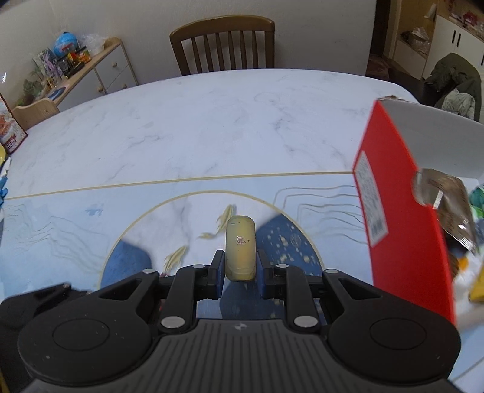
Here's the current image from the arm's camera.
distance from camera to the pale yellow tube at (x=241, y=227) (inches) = 6
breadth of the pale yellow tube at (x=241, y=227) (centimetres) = 2
